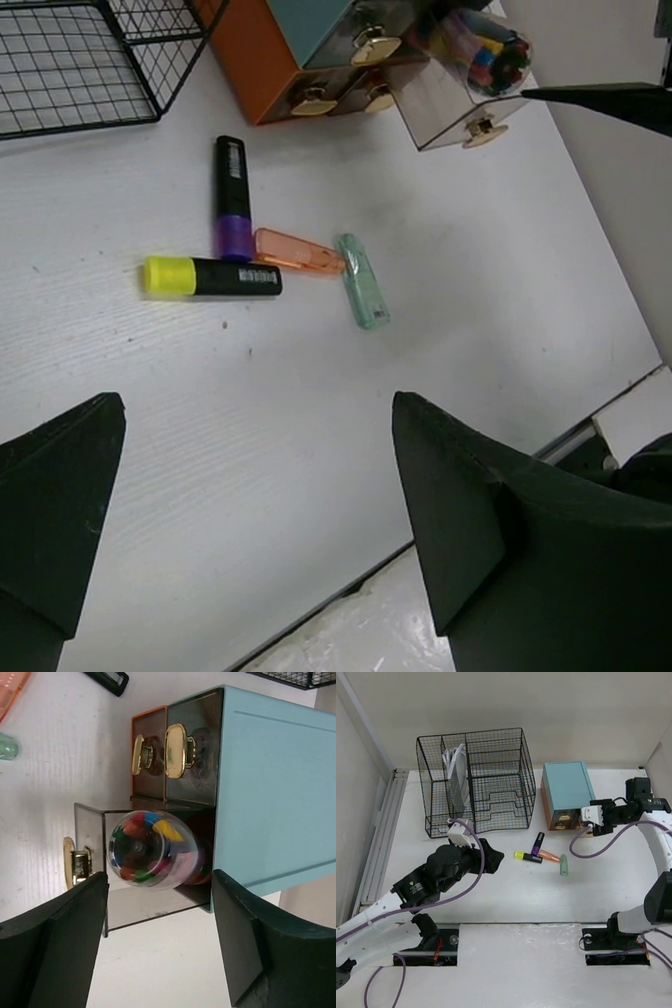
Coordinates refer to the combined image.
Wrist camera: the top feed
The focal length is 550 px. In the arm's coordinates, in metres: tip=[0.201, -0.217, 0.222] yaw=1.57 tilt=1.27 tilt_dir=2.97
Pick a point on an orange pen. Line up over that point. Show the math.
Orange pen: pixel (299, 250)
Going straight down, the gripper lands at: (96, 476)
Gap right in the image ≈ 0.135 m
Gap up in the image ≈ 0.178 m
Image right, in the arm's axes = (cos(yaw), sin(yaw)) = (cos(1.57), sin(1.57)) = (0.001, 1.000)
Image up, in the arm's axes = (-sin(yaw), cos(yaw)) = (-1.000, 0.001)
Move = gap right × image right + gap up × image up = 0.135 × (0.001, 1.000) + 0.178 × (-1.000, 0.001) = (-0.178, 0.135) m
Goal = tip + move = (0.201, -0.217) + (-0.178, 0.135) = (0.023, -0.082) m
Length of the move = √((-0.178)² + 0.135²) = 0.223 m
Lined up before moving (within 0.02 m)? 0.223 ≥ 0.02, so no
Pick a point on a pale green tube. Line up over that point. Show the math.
Pale green tube: pixel (360, 280)
Going straight down, the gripper lands at: (96, 476)
Gap right in the image ≈ 0.195 m
Gap up in the image ≈ 0.166 m
Image right, in the arm's axes = (cos(yaw), sin(yaw)) = (cos(1.57), sin(1.57)) = (0.001, 1.000)
Image up, in the arm's axes = (-sin(yaw), cos(yaw)) = (-1.000, 0.001)
Move = gap right × image right + gap up × image up = 0.195 × (0.001, 1.000) + 0.166 × (-1.000, 0.001) = (-0.166, 0.195) m
Goal = tip + move = (0.201, -0.217) + (-0.166, 0.195) = (0.035, -0.022) m
Length of the move = √((-0.166)² + 0.195²) = 0.256 m
Lined up before moving (within 0.02 m)? 0.256 ≥ 0.02, so no
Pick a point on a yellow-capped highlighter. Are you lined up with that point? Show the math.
Yellow-capped highlighter: pixel (208, 274)
Going straight down, the gripper lands at: (96, 476)
Gap right in the image ≈ 0.060 m
Gap up in the image ≈ 0.139 m
Image right, in the arm's axes = (cos(yaw), sin(yaw)) = (cos(1.57), sin(1.57)) = (0.001, 1.000)
Image up, in the arm's axes = (-sin(yaw), cos(yaw)) = (-1.000, 0.001)
Move = gap right × image right + gap up × image up = 0.060 × (0.001, 1.000) + 0.139 × (-1.000, 0.001) = (-0.139, 0.060) m
Goal = tip + move = (0.201, -0.217) + (-0.139, 0.060) = (0.062, -0.157) m
Length of the move = √((-0.139)² + 0.060²) = 0.151 m
Lined up (within 0.02 m)? 0.151 ≥ 0.02, so no
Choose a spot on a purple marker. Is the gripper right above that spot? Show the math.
Purple marker: pixel (233, 198)
Going straight down, the gripper lands at: (96, 476)
Gap right in the image ≈ 0.076 m
Gap up in the image ≈ 0.205 m
Image right, in the arm's axes = (cos(yaw), sin(yaw)) = (cos(1.57), sin(1.57)) = (0.001, 1.000)
Image up, in the arm's axes = (-sin(yaw), cos(yaw)) = (-1.000, 0.001)
Move = gap right × image right + gap up × image up = 0.076 × (0.001, 1.000) + 0.205 × (-1.000, 0.001) = (-0.205, 0.076) m
Goal = tip + move = (0.201, -0.217) + (-0.205, 0.076) = (-0.004, -0.141) m
Length of the move = √((-0.205)² + 0.076²) = 0.219 m
Lined up (within 0.02 m)? 0.219 ≥ 0.02, so no
